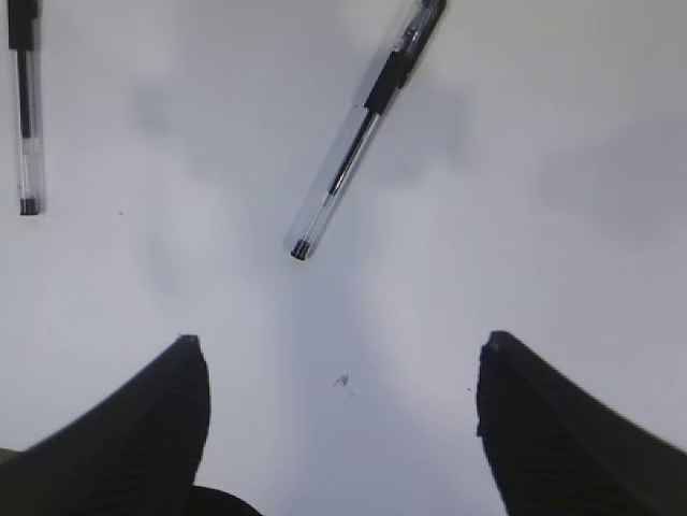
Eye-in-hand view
<question>In this picture, how far from the camera is the pen at (404,56) (inches)? A rough figure will do.</question>
<answer>around 10 inches</answer>
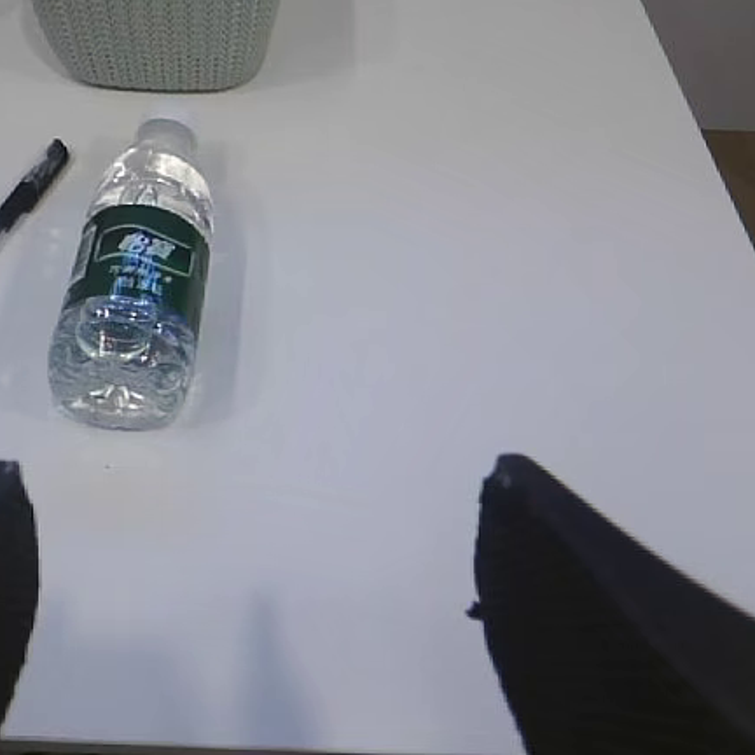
<question>In this picture, how far from the camera is the bottle (inches)? A rough figure will do.</question>
<answer>around 13 inches</answer>
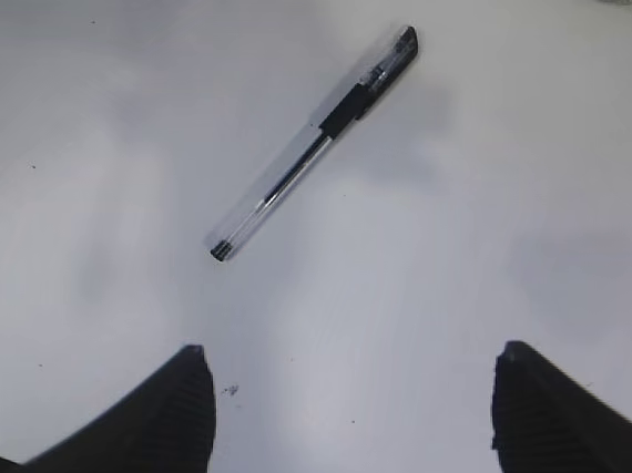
<question>In this picture, how far from the camera is the pen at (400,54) (inches)? A rough figure will do.</question>
<answer>around 11 inches</answer>
